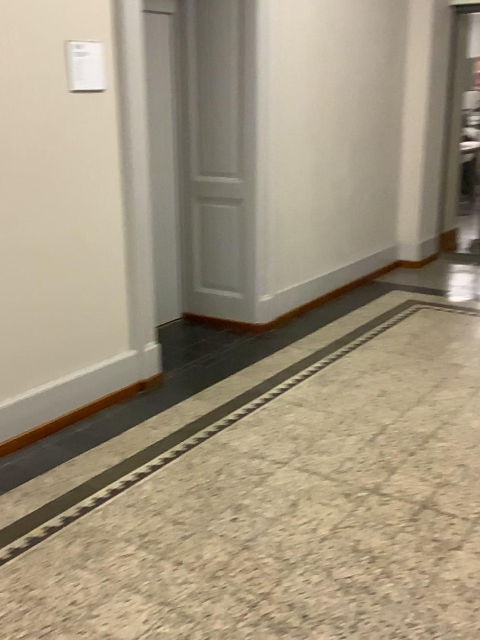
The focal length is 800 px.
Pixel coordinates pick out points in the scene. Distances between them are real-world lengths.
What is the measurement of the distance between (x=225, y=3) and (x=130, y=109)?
133cm

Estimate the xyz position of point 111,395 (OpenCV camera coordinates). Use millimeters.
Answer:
(-644, 380, 4007)

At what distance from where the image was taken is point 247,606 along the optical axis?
8.00ft

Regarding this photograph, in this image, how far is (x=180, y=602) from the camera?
96.6 inches

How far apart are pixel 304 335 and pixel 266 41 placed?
1784 millimetres

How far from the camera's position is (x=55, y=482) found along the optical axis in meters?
3.20

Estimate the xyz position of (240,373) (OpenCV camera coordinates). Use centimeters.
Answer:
(0, 29, 440)

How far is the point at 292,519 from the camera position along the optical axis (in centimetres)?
292

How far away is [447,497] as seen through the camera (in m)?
3.07

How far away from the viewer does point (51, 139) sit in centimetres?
347

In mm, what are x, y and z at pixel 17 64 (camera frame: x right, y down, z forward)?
(-910, -1047, 3249)

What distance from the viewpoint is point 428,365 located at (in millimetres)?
4443

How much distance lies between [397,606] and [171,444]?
140 centimetres

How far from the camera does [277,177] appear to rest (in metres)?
4.96

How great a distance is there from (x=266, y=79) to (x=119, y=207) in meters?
1.44

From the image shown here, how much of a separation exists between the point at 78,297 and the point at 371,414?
151 cm

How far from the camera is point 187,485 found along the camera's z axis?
10.4 feet
